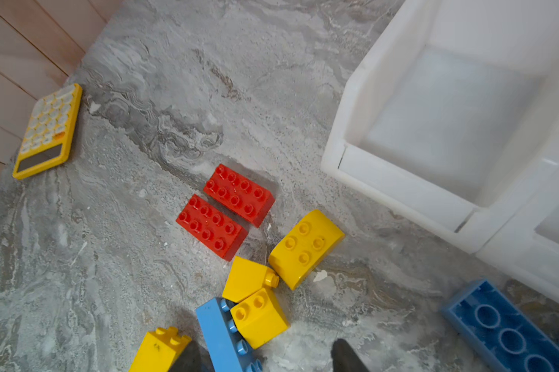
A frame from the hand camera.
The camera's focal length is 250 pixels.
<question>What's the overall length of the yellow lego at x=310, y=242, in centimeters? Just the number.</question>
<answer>6.0</answer>
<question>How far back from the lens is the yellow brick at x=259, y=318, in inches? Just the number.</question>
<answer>7.4</answer>
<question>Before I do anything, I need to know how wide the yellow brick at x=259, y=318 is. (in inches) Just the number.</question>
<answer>1.4</answer>
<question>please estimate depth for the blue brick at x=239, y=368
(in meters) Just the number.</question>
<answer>0.179</answer>
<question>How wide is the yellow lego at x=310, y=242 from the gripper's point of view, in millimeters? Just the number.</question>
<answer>33</answer>
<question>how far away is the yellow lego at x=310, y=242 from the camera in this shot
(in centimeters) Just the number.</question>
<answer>20.7</answer>
